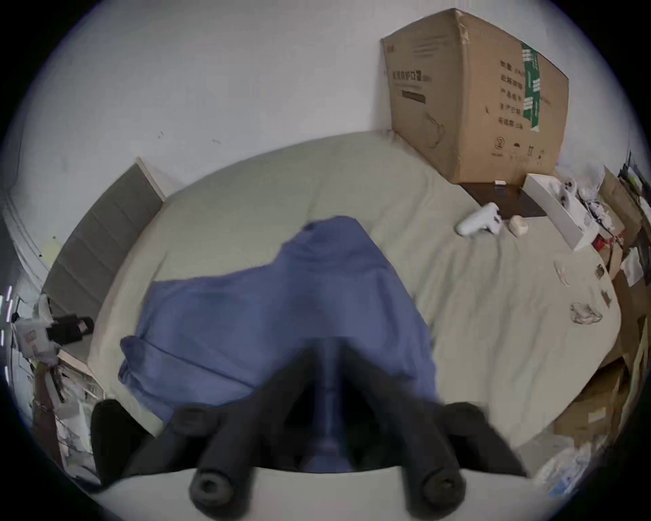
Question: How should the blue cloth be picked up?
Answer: Pinch a fold or edge gently.

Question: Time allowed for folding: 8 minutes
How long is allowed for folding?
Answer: 8 minutes

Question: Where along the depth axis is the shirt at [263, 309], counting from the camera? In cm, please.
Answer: 30.3 cm

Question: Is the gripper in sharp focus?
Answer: No, it's partly blurred.

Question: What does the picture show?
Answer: A fisheye view of a dark gripper over a blue cloth on a bed with a pale sheet, with a cardboard box and clutter around it.

